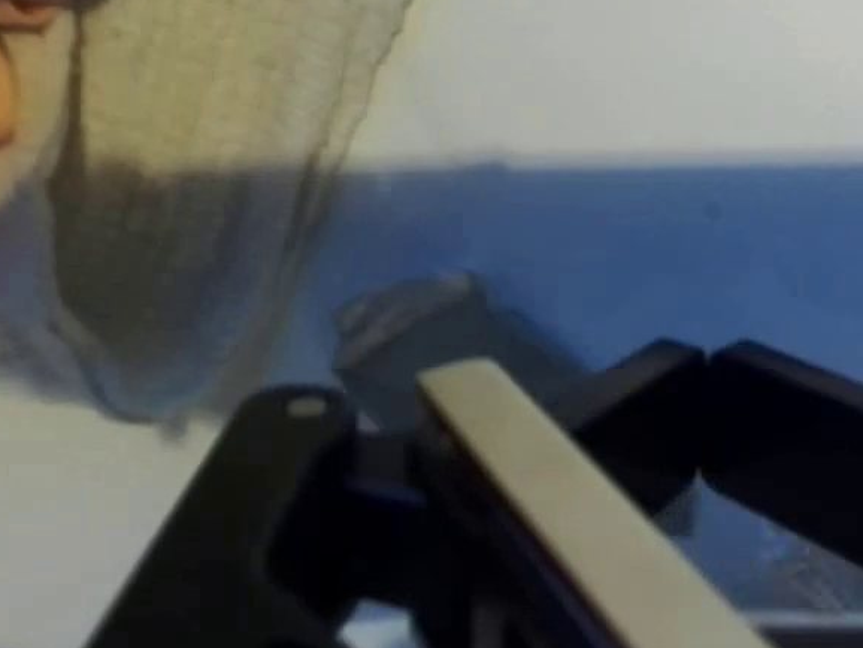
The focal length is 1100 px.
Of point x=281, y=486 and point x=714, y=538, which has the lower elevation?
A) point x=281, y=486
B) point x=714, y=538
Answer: B) point x=714, y=538
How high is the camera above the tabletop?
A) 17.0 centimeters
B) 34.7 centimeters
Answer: A) 17.0 centimeters
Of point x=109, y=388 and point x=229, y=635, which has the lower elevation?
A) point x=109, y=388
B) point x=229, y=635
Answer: A) point x=109, y=388
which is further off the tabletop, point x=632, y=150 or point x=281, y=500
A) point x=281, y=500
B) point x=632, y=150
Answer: A) point x=281, y=500
